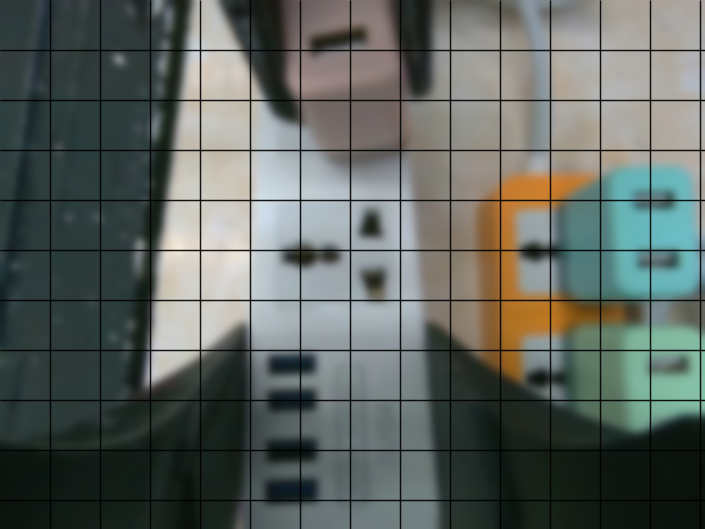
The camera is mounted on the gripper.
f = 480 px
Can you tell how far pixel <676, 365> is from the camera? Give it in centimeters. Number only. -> 13.7
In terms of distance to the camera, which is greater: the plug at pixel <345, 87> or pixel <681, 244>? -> pixel <681, 244>
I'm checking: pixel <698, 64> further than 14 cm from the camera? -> Yes
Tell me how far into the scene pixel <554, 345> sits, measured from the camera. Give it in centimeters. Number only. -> 18.0
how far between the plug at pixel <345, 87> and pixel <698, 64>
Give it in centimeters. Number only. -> 21.4
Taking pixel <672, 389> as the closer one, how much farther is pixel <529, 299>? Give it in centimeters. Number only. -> 4.8
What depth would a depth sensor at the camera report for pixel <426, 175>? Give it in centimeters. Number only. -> 22.2
